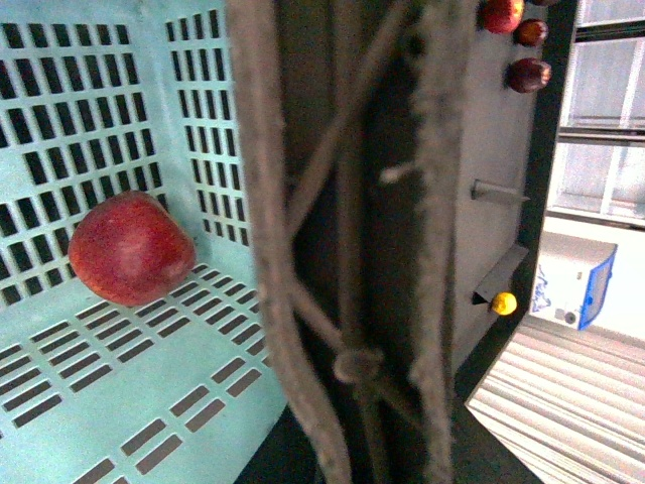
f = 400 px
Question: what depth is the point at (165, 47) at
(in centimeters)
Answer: 27.8

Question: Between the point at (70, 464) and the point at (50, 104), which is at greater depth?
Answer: point at (50, 104)

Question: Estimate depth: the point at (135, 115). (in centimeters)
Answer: 28.5

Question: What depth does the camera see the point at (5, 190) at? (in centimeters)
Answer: 24.6

